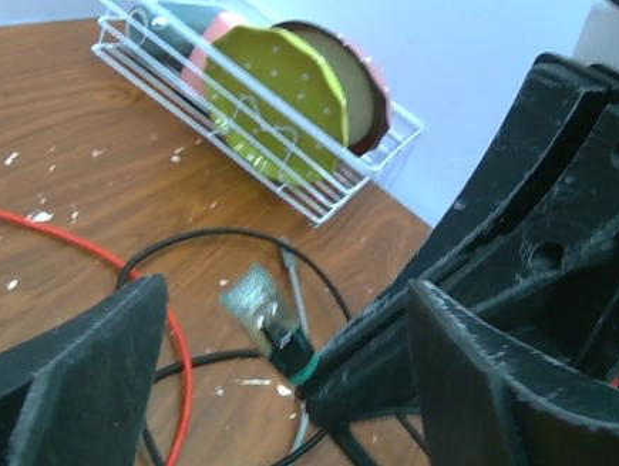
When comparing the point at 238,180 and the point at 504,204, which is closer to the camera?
the point at 504,204

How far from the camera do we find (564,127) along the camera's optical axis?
15.1 centimetres

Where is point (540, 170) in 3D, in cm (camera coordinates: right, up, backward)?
(6.6, 1.8, -15.6)

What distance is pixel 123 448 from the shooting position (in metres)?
0.115

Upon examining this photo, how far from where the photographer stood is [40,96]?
0.593 meters

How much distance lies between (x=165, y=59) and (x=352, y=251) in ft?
1.178

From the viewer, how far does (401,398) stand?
166mm

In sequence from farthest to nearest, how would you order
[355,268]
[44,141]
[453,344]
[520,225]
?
1. [355,268]
2. [44,141]
3. [520,225]
4. [453,344]

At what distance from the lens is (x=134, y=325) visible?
12.0 centimetres

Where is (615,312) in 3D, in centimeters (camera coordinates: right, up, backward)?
(8.6, -2.2, -15.6)

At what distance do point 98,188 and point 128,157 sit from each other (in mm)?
68

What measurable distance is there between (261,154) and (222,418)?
323 mm

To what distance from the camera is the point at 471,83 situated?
0.792m

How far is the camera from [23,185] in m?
0.495

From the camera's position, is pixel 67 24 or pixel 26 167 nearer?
pixel 26 167

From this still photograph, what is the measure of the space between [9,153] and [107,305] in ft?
1.546

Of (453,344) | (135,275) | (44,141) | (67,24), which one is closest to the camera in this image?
(453,344)

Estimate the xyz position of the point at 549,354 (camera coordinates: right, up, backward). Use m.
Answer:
(0.074, -0.037, -0.171)

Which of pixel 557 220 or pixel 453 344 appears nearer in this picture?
pixel 453 344

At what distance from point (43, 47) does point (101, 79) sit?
3.01 inches

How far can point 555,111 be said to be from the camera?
0.153m

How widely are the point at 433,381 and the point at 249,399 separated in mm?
367

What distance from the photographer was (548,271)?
14.7cm
